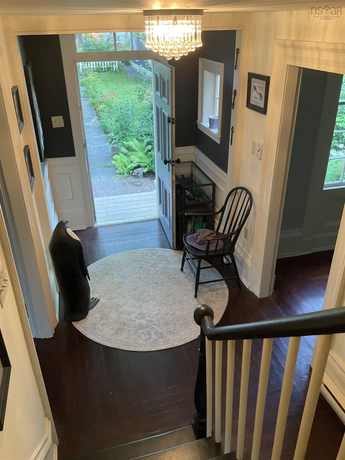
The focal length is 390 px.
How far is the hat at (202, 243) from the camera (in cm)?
351.7
